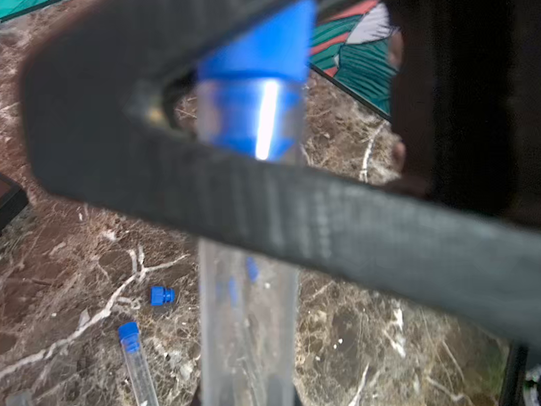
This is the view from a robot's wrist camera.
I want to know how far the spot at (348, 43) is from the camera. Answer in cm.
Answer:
Roughly 58.4 centimetres
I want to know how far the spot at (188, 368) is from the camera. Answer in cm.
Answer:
Roughly 28.7 centimetres
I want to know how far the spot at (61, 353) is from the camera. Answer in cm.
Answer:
Roughly 26.3 centimetres
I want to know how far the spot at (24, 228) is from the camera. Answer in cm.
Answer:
Roughly 30.1 centimetres
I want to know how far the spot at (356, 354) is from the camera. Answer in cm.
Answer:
Roughly 33.7 centimetres
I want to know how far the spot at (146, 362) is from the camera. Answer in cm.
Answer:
Roughly 27.6 centimetres
